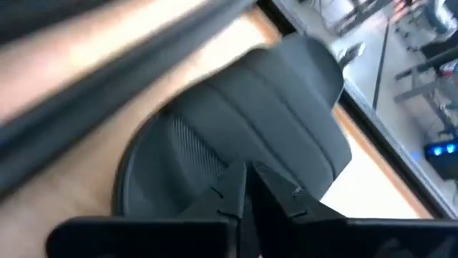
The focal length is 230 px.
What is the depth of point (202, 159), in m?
0.117
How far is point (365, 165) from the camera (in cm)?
25.2
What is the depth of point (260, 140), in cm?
12.7
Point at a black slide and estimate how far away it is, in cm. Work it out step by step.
Pixel: (252, 115)
Edge pixels: (133, 137), (330, 113)
Size in the image = sqrt((330 - 133)**2 + (137 - 113)**2) = 198 px
Real size ~ 11.9 cm
Distance from the camera = focal length * real size / size in the image = 230 * 11.9 / 198 = 13.8 cm
